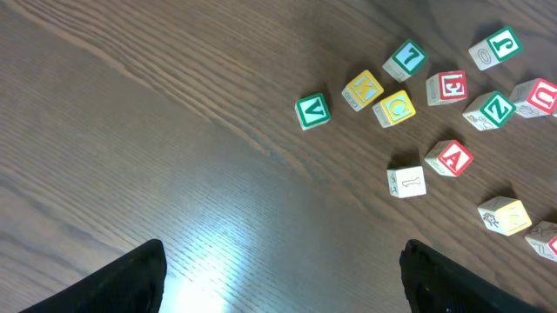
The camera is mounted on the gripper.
where's the yellow-faced cube seen at (362, 90) from the tool tip, lateral vertical and depth
No need to be exact. 3 inches right, 0 inches up, 9 inches forward.
In gripper-forward terms, how far away is the red-lettered block seen at (449, 157) from the tips? No need to be exact. 8 inches.
Sideways adjustment for the red-lettered block seen at (449, 157)? No need to be exact. 7 inches right.
